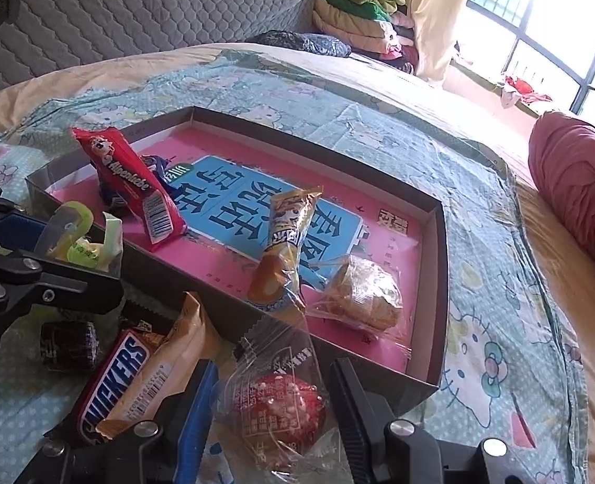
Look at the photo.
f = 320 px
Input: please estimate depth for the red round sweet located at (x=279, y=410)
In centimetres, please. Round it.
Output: Roughly 8 cm.
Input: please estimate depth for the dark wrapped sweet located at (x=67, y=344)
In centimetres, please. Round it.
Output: Roughly 12 cm.
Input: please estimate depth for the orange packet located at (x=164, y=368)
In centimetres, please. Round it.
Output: Roughly 11 cm.
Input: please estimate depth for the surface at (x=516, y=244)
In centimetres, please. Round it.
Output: Roughly 38 cm.
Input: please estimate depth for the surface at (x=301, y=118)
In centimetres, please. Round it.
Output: Roughly 46 cm.
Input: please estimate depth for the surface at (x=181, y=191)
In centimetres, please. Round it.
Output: Roughly 25 cm.
